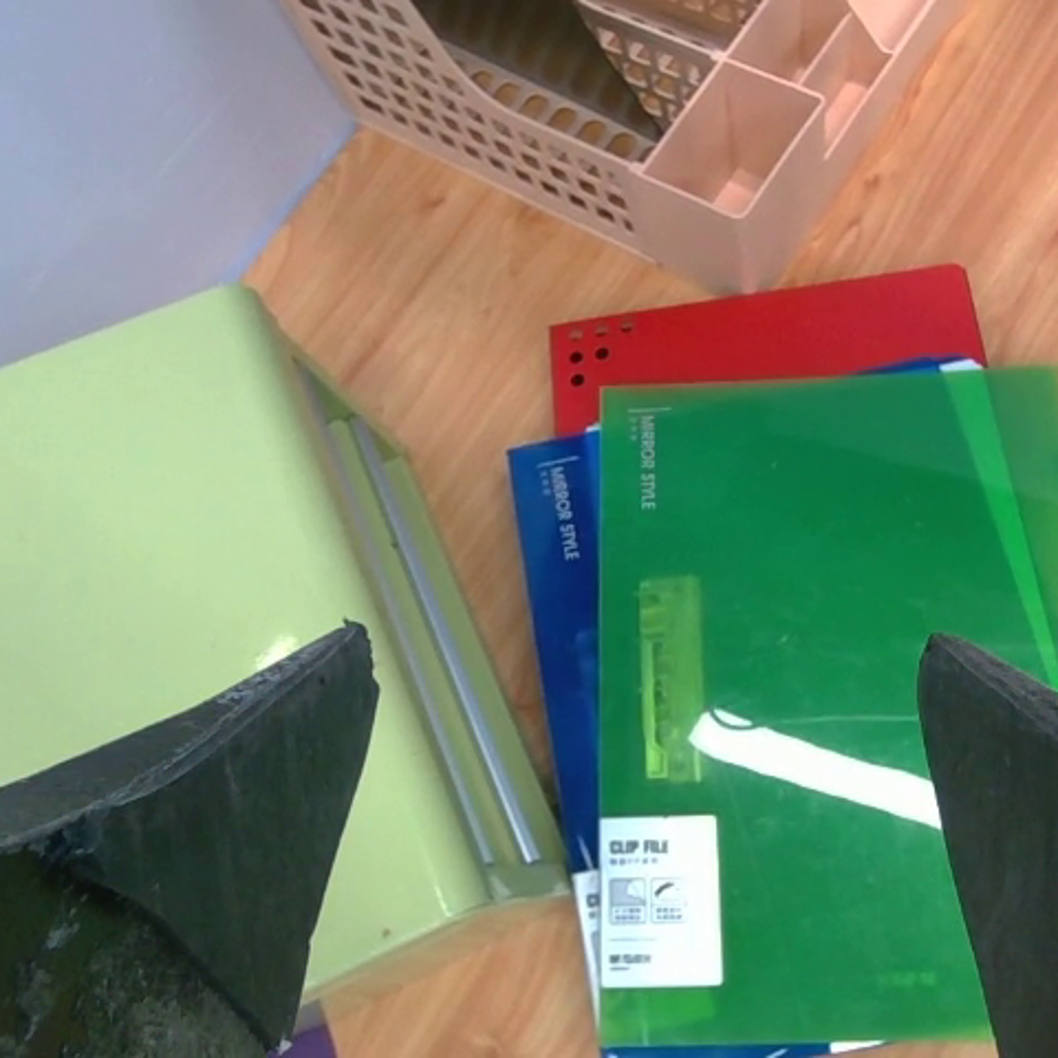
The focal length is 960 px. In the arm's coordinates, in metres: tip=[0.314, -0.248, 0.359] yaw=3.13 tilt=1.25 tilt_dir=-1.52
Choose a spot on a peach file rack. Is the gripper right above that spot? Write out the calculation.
Peach file rack: pixel (770, 78)
Where the gripper would land: (782, 805)
Error right in the picture ≈ 0.013 m
Error up in the picture ≈ 0.362 m
Picture right, in the arm's axes = (cos(yaw), sin(yaw)) = (cos(3.13), sin(3.13)) = (-1.000, 0.012)
Picture up, in the arm's axes = (-sin(yaw), cos(yaw)) = (-0.012, -1.000)
Move = error right · picture right + error up · picture up = 0.013 · (-1.000, 0.012) + 0.362 · (-0.012, -1.000) = (-0.017, -0.362) m
New position = tip + move = (0.314, -0.248) + (-0.017, -0.362) = (0.297, -0.610) m
Distance to move = √((-0.017)² + (-0.362)²) = 0.362 m
Lined up (within 0.02 m)? 0.362 ≥ 0.02, so no
